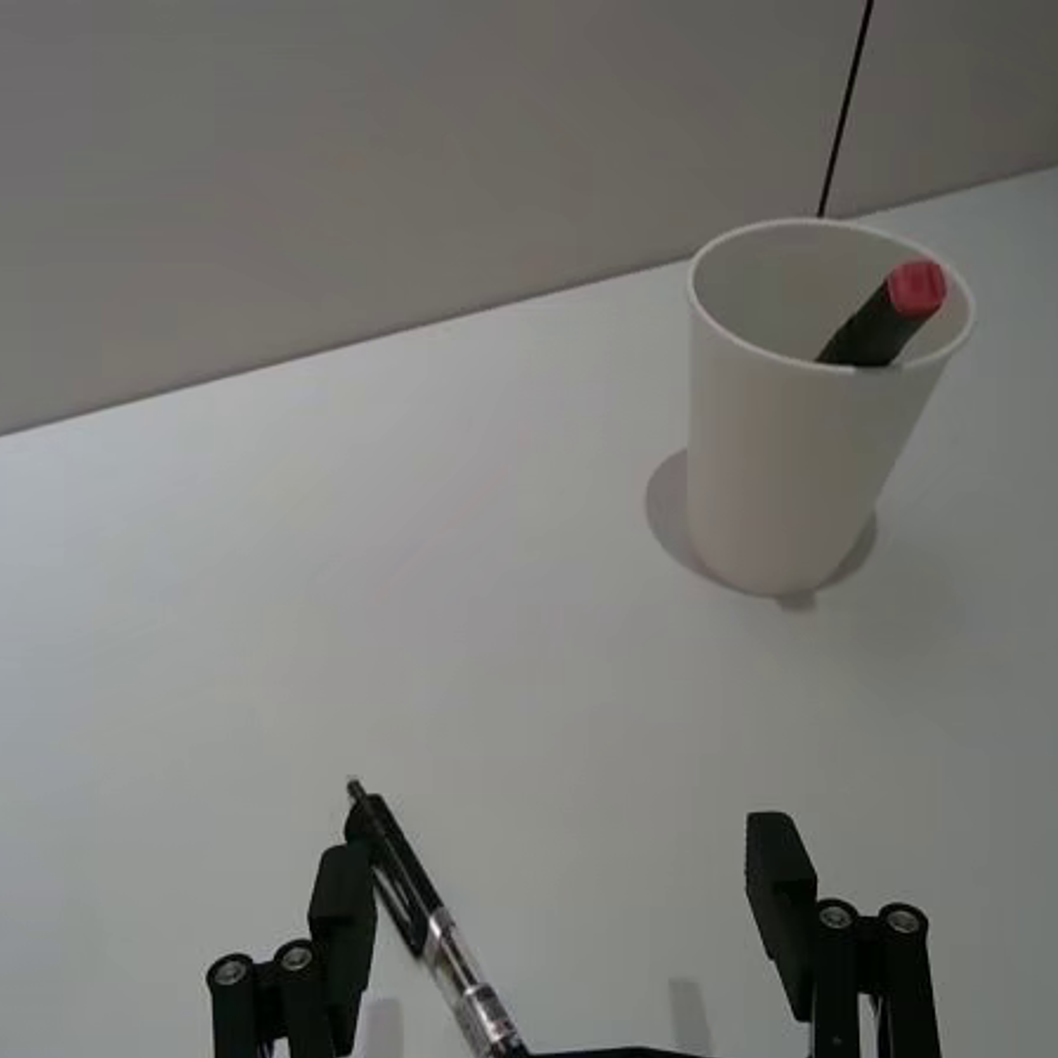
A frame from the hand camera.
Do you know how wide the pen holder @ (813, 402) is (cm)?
7.2 centimetres.
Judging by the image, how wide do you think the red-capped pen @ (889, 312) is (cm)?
1.5 centimetres.
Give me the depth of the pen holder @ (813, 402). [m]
0.266 metres.
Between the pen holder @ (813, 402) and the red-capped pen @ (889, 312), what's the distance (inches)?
1.4 inches.
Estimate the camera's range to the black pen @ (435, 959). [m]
0.255 metres.
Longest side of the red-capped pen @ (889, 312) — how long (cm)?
3.7 centimetres.
